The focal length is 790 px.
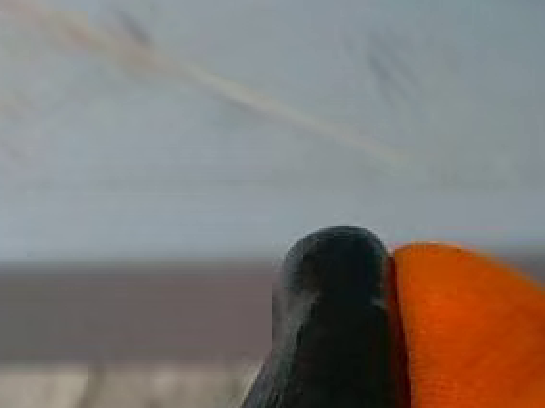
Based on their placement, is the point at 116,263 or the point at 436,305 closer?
the point at 436,305

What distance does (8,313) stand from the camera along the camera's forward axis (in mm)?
192

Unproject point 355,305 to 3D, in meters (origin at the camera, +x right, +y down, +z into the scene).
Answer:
(0.008, 0.010, 0.075)

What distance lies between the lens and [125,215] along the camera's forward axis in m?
0.198

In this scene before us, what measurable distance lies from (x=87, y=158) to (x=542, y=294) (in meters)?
0.163

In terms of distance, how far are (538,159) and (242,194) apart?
3.27 inches

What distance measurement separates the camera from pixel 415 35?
28.2 cm

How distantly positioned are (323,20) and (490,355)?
23.9 cm

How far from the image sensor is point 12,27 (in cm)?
28.9

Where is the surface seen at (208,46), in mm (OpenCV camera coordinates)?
(-22, -54, 275)

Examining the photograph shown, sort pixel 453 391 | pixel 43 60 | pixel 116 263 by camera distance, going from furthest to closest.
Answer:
pixel 43 60 → pixel 116 263 → pixel 453 391

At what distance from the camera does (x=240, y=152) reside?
0.220 m

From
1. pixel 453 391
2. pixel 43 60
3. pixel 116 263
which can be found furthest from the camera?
pixel 43 60

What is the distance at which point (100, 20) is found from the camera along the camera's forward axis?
0.968 ft

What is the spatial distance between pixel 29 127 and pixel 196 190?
60 millimetres

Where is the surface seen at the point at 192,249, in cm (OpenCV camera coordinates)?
(-1.9, 1.1, 18.8)

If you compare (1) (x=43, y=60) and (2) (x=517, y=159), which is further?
(1) (x=43, y=60)

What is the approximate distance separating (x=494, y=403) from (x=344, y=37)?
23.1 cm

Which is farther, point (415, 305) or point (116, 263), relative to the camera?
point (116, 263)

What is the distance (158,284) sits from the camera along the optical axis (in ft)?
0.624

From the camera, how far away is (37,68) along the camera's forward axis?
26.3cm

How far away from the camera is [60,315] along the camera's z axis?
19.3 centimetres
